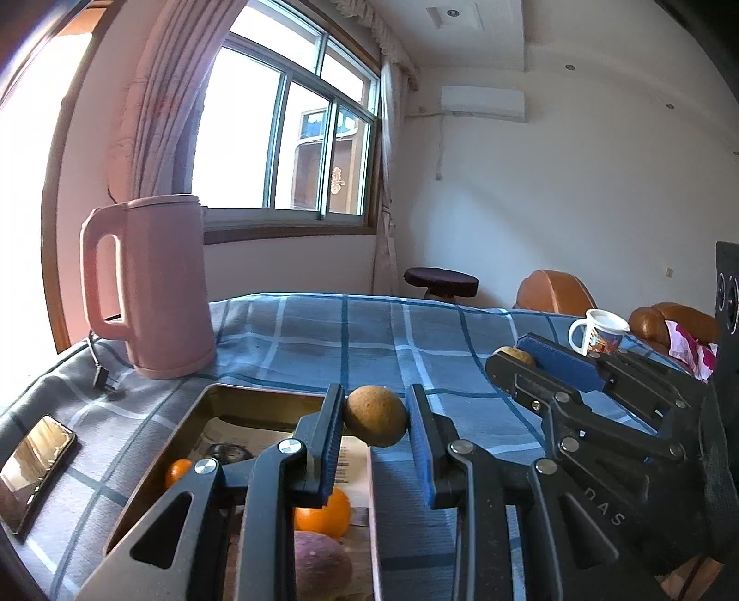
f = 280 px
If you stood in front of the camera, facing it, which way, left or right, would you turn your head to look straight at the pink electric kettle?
Right
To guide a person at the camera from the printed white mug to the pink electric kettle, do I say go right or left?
Left
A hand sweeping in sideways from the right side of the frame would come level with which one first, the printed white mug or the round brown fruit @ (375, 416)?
The printed white mug
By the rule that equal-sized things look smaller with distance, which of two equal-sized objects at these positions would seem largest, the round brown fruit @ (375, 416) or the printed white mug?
The round brown fruit
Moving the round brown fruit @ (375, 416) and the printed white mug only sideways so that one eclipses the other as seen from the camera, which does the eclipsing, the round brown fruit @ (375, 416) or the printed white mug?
The round brown fruit
